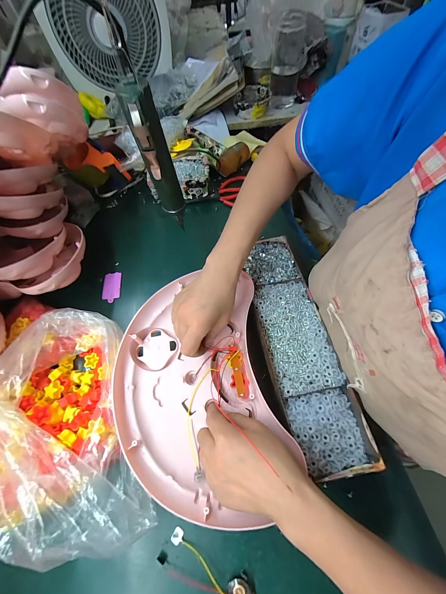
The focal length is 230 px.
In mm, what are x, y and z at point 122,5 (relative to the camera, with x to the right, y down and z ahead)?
(-261, -756, 608)

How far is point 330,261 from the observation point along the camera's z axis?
301 mm

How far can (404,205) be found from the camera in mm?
195

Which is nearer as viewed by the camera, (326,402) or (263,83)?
(326,402)

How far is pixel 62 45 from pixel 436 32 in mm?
916

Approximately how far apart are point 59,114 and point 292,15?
66.9cm

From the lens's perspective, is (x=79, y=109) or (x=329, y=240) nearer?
(x=79, y=109)

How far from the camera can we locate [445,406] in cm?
17.0

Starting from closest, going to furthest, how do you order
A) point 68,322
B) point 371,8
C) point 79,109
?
point 68,322 < point 79,109 < point 371,8

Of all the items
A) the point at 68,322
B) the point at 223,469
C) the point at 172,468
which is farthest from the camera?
the point at 68,322

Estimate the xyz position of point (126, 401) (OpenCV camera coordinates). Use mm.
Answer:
(-135, 147, 328)

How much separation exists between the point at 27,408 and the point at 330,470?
42.6cm

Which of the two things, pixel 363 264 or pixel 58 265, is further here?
pixel 58 265

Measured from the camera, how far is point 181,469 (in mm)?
298

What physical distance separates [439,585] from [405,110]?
1.283 feet

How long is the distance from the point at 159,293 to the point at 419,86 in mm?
368

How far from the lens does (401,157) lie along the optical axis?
197 millimetres

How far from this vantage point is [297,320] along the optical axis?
387mm

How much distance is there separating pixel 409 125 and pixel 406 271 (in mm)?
114

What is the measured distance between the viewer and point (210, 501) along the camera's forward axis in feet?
0.91

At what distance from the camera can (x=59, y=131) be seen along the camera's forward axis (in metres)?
0.42

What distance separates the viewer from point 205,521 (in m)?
0.25

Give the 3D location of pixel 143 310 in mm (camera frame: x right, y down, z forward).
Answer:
(-130, 22, 385)
